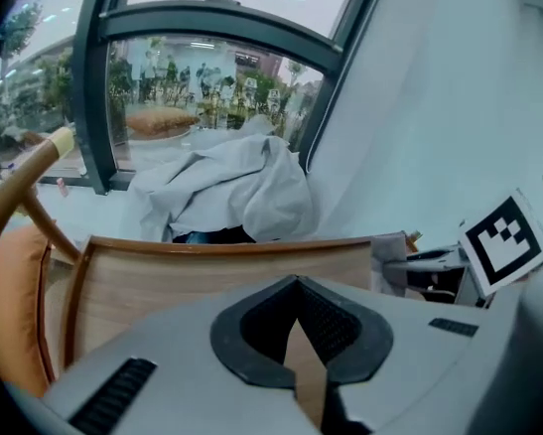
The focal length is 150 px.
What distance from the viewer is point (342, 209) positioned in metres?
0.445

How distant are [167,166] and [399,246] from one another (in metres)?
0.716

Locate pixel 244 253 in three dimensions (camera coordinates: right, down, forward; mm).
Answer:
(-36, 48, 198)

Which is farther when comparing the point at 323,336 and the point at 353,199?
the point at 353,199

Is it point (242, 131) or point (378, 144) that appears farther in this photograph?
point (242, 131)

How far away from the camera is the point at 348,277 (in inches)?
8.44

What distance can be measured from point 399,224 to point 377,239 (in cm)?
25.4

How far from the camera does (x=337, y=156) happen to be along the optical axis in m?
0.417

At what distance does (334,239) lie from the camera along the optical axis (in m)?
0.243

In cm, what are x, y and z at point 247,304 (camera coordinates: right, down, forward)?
(-1.3, 4.5, 7.3)

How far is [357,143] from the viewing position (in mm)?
332

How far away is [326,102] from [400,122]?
28.0 cm

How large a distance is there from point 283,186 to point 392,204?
0.326 m

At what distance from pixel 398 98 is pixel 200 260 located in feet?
1.632

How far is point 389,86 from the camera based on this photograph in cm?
21.4

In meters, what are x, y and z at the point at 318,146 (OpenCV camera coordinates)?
(0.174, -0.272, 0.514)

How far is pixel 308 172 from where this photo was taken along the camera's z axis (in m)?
0.582

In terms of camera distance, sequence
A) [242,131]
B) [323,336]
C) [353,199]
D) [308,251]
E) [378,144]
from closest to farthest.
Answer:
[323,336] → [308,251] → [378,144] → [353,199] → [242,131]

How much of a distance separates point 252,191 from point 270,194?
6.5 centimetres

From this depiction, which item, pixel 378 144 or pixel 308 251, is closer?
pixel 308 251

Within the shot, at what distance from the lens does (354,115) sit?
1.092ft

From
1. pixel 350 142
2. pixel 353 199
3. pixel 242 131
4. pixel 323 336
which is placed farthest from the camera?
pixel 242 131

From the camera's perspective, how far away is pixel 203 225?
1.347 ft
